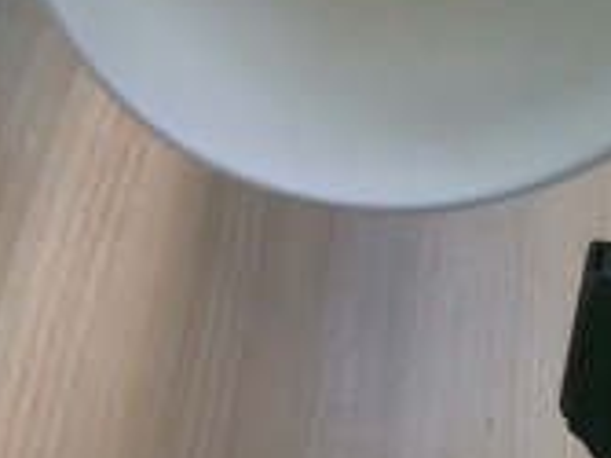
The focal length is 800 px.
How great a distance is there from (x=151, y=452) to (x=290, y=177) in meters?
0.111

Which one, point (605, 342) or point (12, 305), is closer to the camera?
point (605, 342)

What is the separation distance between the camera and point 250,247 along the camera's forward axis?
0.223 metres

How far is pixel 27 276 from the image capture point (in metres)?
0.195

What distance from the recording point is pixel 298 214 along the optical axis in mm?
233

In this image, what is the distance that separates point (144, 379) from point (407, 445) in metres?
0.074

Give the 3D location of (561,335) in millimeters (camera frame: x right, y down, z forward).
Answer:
(75, 32, 251)

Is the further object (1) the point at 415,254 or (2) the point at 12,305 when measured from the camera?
(1) the point at 415,254

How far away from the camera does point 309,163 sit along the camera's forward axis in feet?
0.354

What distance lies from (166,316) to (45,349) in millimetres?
33

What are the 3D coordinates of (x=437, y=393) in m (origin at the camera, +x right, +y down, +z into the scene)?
(0.035, 0.046, 0.227)

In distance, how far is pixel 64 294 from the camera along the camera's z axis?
0.647ft

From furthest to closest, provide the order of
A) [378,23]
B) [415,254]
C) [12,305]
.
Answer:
1. [415,254]
2. [12,305]
3. [378,23]

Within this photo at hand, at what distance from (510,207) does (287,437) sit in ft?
0.353

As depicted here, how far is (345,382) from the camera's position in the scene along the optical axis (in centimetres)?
21.8

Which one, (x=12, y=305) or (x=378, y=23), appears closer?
(x=378, y=23)

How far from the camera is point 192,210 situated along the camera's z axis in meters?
0.220

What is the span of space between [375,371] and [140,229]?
0.246 feet

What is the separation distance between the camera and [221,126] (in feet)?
0.350

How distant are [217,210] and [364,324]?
52 mm

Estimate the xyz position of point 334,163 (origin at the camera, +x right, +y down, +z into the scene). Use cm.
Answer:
(0.3, -0.9, 10.9)

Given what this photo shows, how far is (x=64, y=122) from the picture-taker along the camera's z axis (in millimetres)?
216

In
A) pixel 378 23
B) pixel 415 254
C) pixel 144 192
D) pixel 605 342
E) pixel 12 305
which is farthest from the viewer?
pixel 415 254
